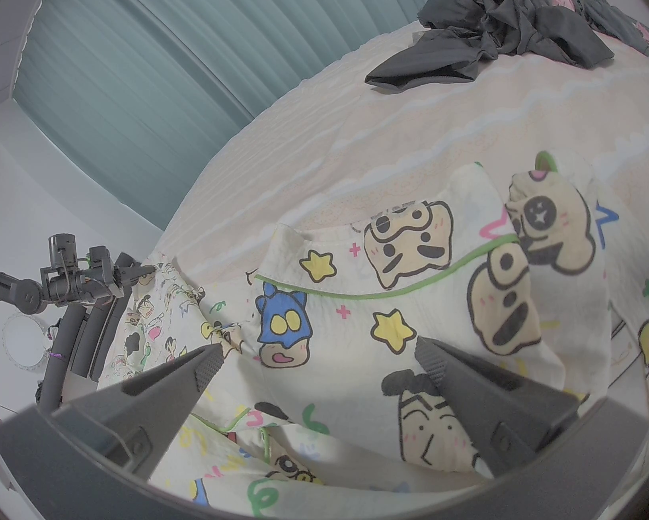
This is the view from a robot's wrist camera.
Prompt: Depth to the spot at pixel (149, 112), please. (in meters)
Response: 0.960

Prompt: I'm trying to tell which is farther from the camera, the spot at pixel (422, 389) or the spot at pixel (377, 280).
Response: spot at pixel (377, 280)

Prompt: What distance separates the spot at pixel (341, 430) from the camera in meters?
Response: 0.072

